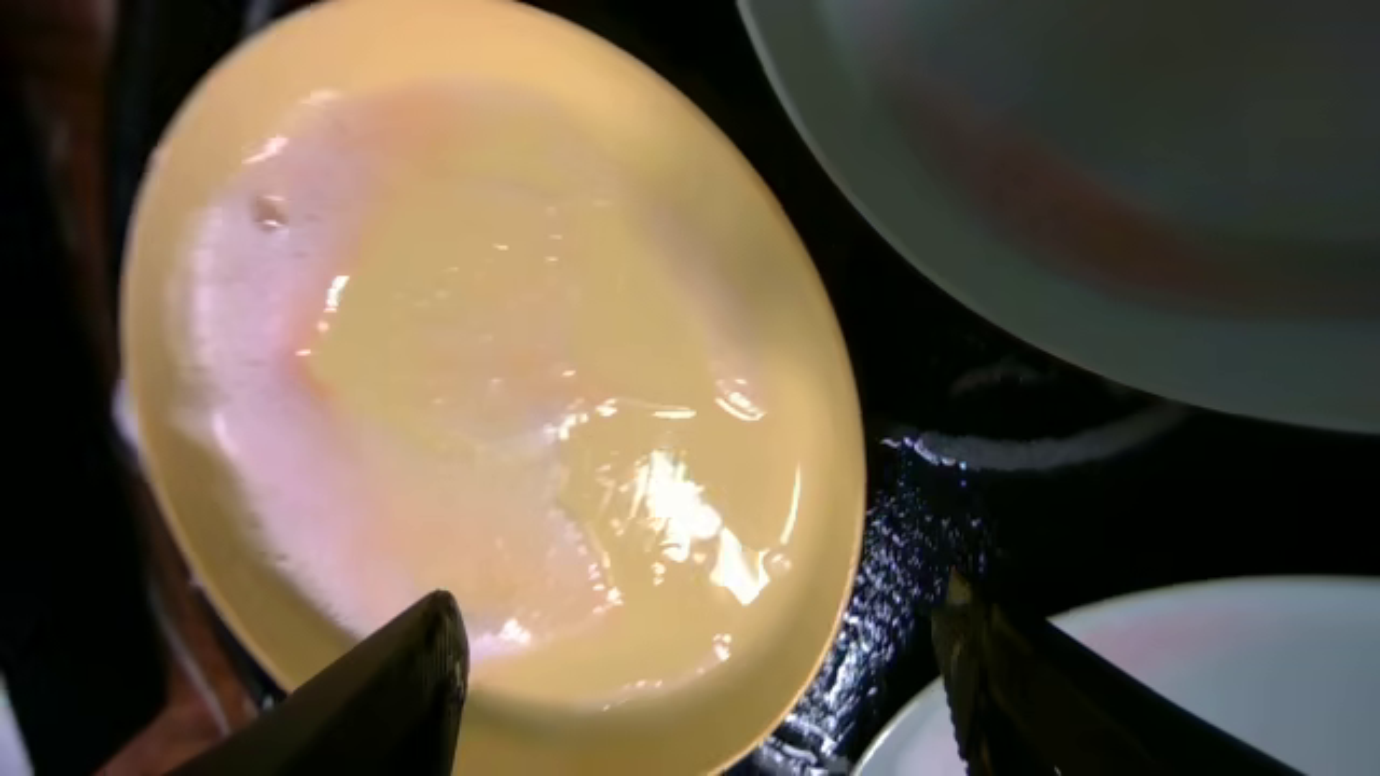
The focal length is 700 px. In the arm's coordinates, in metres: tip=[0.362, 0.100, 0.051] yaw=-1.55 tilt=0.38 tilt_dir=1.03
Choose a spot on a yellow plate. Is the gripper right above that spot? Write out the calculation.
Yellow plate: pixel (361, 46)
Going straight down, the gripper lands at: (767, 497)
Offset right in the picture ≈ -0.080 m
Offset up in the picture ≈ 0.089 m
Picture right, in the arm's axes = (cos(yaw), sin(yaw)) = (cos(-1.55), sin(-1.55)) = (0.021, -1.000)
Picture up, in the arm's axes = (-sin(yaw), cos(yaw)) = (1.000, 0.021)
Move = offset right × picture right + offset up × picture up = -0.080 × (0.021, -1.000) + 0.089 × (1.000, 0.021) = (0.087, 0.082) m
Target = tip + move = (0.362, 0.100) + (0.087, 0.082) = (0.449, 0.182) m
Distance to move = √(0.087² + 0.082²) = 0.120 m
Lined up (within 0.02 m)? 0.120 ≥ 0.02, so no
